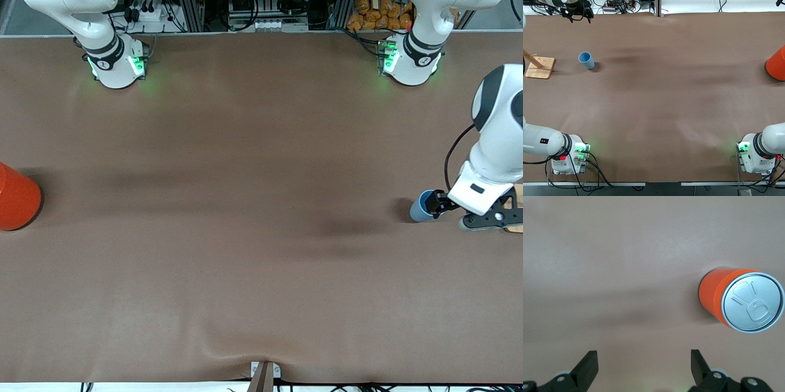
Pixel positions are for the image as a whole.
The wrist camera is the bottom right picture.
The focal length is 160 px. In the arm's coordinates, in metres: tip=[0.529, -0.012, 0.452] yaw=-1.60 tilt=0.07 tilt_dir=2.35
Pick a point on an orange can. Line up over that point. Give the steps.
Orange can: at (742, 301)
Going straight down, the gripper lands at: (656, 290)
Offset right in the image ≈ 0.229 m
Offset up in the image ≈ 0.000 m
Image right, in the arm's axes = (cos(yaw), sin(yaw)) = (cos(-1.60), sin(-1.60)) = (-0.029, -1.000)
Image up, in the arm's axes = (-sin(yaw), cos(yaw)) = (1.000, -0.029)
Move = offset right × image right + offset up × image up = 0.229 × (-0.029, -1.000) + 0.000 × (1.000, -0.029) = (-0.007, -0.229) m
New position = tip + move = (0.529, -0.012) + (-0.007, -0.229) = (0.522, -0.241) m
Length of the move = √((-0.007)² + (-0.229)²) = 0.229 m
Lined up before the move (within 0.02 m)? 0.229 ≥ 0.02, so no
